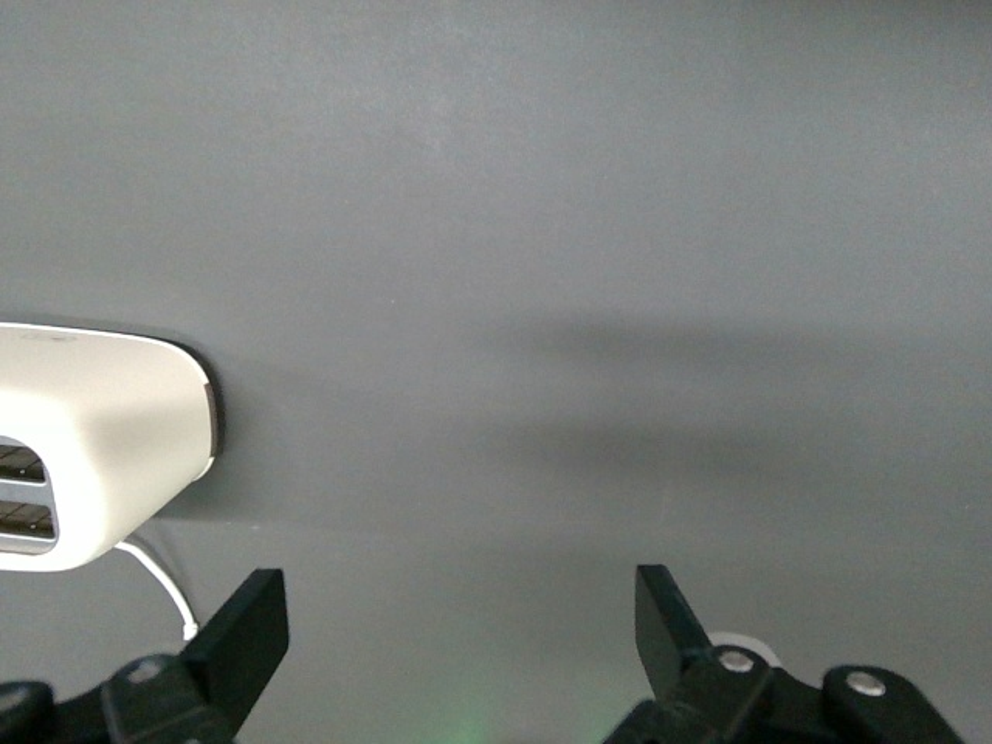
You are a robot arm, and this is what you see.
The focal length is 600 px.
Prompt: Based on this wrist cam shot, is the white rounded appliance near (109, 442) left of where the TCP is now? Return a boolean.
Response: True

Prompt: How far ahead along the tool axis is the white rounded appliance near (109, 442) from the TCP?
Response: 0.226 meters

